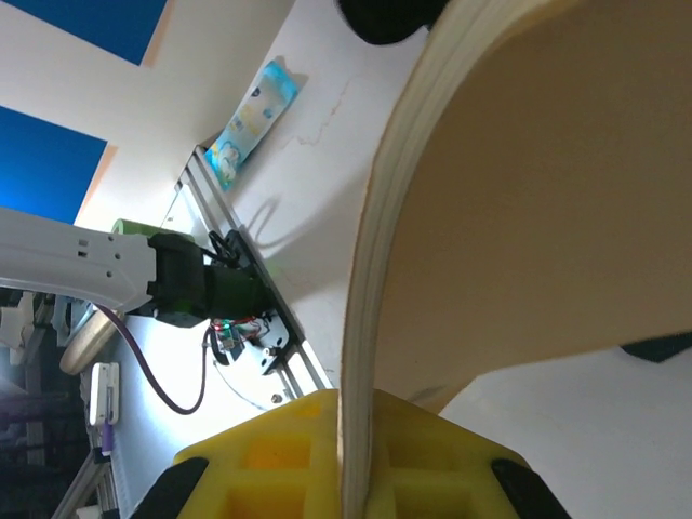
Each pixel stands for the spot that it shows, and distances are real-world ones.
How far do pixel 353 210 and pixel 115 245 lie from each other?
0.226m

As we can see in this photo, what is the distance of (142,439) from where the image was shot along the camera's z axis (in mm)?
668

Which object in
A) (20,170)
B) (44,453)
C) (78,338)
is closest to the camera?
(20,170)

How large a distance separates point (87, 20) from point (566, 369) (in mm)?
644

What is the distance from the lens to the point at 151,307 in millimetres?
415

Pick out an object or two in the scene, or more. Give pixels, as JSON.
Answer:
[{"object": "book", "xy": [541, 216]}]

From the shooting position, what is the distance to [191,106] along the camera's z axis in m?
0.661

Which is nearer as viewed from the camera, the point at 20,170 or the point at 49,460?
the point at 20,170

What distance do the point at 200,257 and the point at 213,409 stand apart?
21.7 centimetres

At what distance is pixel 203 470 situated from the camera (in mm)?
61

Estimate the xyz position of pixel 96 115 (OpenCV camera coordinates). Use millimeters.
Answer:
(-352, -205, 599)

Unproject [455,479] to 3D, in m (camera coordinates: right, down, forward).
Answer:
(0.016, 0.031, 0.059)

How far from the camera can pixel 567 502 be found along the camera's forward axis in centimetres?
26.4

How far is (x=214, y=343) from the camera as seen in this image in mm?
566

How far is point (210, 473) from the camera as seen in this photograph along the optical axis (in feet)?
0.198

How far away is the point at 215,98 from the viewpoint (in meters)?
0.672

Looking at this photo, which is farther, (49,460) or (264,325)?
(49,460)

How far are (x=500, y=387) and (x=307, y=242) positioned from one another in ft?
0.834
